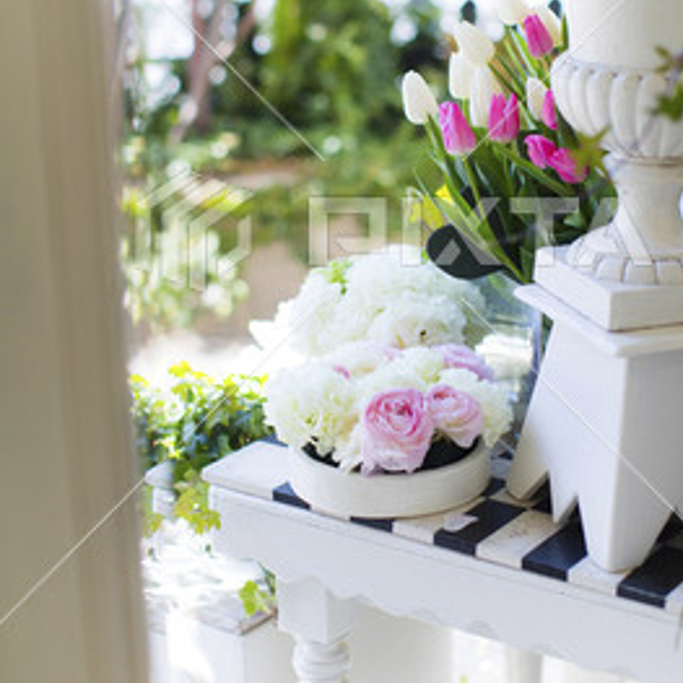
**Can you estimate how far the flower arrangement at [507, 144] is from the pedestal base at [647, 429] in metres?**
0.39

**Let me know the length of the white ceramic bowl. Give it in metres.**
0.21

